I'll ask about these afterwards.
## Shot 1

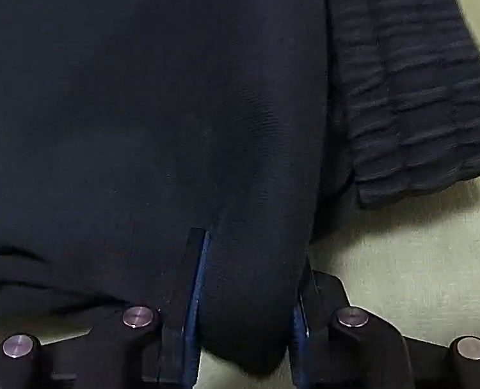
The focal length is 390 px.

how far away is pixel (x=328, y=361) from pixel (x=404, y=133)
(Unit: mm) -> 76
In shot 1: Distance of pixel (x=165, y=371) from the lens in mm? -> 73
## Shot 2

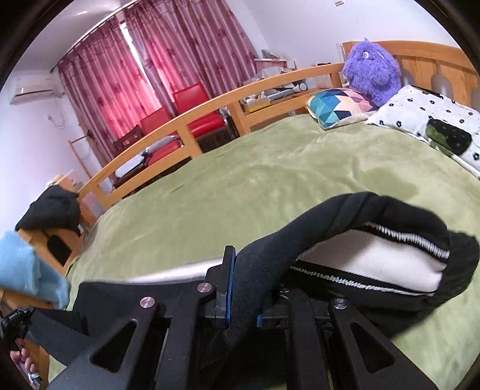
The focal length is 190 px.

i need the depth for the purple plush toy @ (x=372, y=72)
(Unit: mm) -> 563
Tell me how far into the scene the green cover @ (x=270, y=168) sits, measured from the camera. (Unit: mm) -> 585
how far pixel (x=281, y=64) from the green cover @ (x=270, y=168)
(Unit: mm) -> 1648
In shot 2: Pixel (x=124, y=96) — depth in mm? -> 1610
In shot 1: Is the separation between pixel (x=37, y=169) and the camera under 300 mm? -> Yep
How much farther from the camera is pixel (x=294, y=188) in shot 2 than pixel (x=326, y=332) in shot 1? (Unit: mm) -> 385
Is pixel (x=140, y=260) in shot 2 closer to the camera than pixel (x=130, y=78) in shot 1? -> Nope
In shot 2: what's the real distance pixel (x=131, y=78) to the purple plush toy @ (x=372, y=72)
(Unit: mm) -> 2341
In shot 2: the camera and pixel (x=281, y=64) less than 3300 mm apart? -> Yep
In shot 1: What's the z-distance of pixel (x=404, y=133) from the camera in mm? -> 117
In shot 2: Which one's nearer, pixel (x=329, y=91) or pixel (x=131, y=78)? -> pixel (x=329, y=91)
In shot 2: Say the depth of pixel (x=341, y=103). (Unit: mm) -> 653
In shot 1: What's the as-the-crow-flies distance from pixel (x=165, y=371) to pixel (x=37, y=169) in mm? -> 138
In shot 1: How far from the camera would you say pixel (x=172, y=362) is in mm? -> 74
